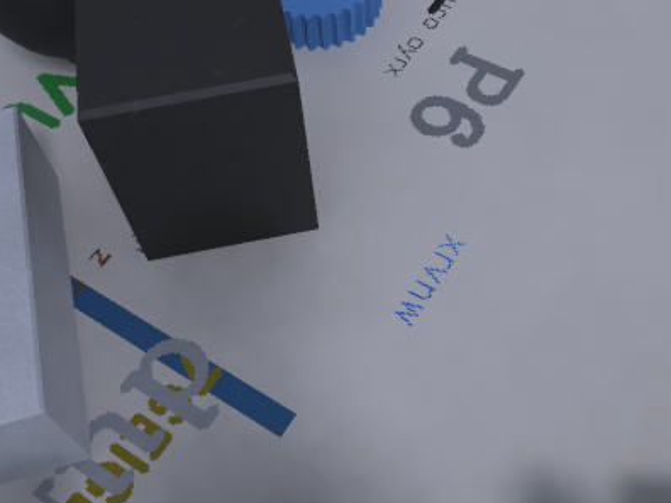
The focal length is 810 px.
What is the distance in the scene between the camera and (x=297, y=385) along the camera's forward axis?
0.645ft

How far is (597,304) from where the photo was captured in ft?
0.667

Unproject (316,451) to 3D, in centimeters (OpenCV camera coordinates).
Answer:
(-0.5, 4.6, 18.8)

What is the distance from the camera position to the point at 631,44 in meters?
0.247

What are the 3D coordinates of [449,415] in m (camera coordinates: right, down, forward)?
(0.027, 0.039, 0.191)

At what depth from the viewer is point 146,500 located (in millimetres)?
184

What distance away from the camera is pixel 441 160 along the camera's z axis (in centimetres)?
22.9

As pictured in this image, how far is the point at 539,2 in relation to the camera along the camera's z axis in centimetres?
25.9

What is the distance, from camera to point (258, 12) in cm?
17.8

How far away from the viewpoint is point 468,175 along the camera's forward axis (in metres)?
0.226
